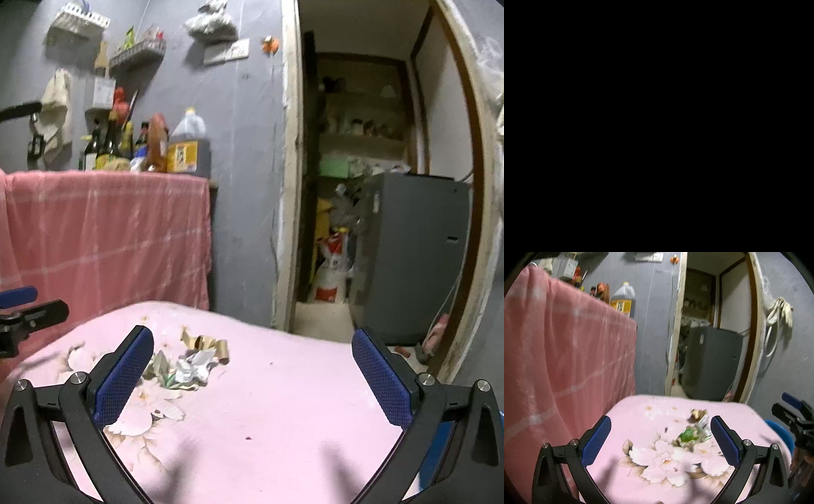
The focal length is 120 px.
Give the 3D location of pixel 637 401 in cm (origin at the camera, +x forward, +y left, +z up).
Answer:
(30.8, 5.9, -4.9)

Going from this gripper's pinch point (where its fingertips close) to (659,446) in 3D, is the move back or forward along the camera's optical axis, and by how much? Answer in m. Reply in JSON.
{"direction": "forward", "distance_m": 0.049}

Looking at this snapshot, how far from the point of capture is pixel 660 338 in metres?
0.654

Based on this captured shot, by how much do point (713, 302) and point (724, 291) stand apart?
30.7 centimetres

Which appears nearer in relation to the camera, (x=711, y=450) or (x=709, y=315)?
(x=711, y=450)

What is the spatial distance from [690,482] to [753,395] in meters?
1.071

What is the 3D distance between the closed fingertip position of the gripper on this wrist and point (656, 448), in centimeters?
8.6

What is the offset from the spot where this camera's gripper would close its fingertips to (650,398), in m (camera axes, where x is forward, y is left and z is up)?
(0.199, 0.025, -0.009)

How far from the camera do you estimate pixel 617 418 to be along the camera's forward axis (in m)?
0.239

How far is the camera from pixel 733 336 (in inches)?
39.70

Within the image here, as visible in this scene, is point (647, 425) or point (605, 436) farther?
point (647, 425)

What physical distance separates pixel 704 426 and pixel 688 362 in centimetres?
130.8

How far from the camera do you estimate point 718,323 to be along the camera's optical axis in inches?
62.81

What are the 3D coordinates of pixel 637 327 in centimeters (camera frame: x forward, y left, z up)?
(61.7, 12.3, 31.5)

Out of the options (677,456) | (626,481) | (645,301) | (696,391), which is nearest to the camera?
(626,481)

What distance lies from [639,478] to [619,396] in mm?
332

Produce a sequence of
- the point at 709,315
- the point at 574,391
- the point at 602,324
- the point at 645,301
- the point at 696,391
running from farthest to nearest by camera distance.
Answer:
the point at 709,315, the point at 696,391, the point at 645,301, the point at 602,324, the point at 574,391

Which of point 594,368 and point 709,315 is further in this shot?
point 709,315

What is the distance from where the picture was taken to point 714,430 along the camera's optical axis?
0.094m

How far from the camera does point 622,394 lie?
44.5 centimetres

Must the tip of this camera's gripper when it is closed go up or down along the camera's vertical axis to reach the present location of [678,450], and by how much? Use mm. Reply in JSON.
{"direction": "down", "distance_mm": 81}

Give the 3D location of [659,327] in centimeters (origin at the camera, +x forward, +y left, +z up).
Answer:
(62.8, 0.5, 31.6)

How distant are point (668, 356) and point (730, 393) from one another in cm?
91.9

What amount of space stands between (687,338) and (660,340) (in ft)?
3.280

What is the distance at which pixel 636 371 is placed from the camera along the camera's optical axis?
0.714m

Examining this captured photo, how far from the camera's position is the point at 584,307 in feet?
0.377

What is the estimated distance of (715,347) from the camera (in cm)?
103.4
